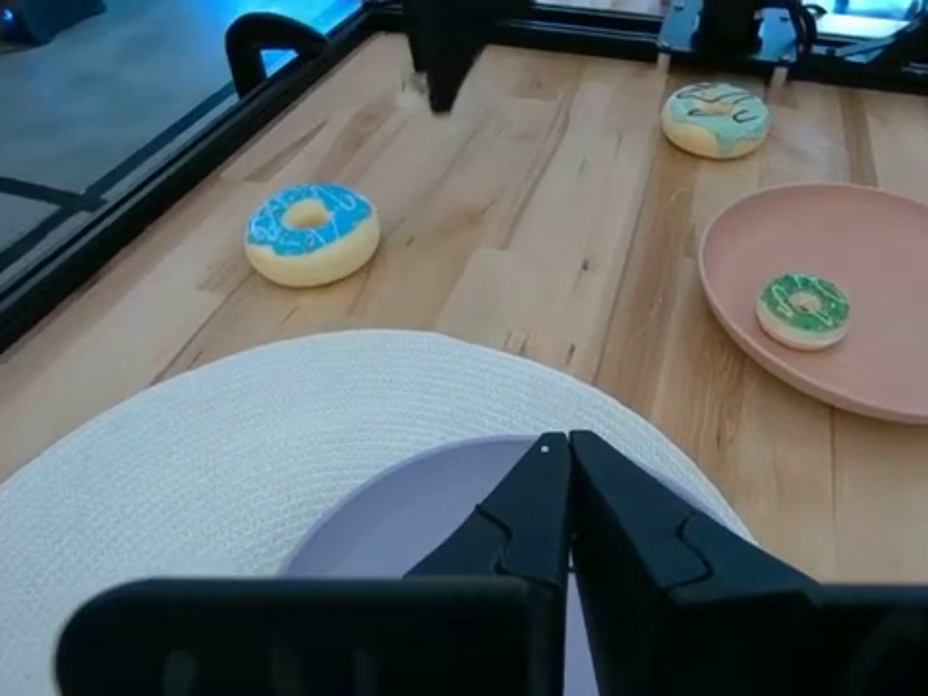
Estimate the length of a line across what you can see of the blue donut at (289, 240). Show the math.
True size: about 7.1 cm
Edge pixels: (252, 219), (366, 219)
Size in the image = 366 - 252 = 114 px
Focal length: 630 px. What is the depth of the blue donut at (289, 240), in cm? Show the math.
Depth = focal length * true size / size in the image = 630 * 7.1 / 114 = 39.2 cm
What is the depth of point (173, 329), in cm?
36.2
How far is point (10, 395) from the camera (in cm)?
32.8
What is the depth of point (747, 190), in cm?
46.0
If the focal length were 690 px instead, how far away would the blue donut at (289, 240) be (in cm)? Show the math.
Depth = focal length * true size / size in the image = 690 * 7.1 / 114 = 43.0 cm
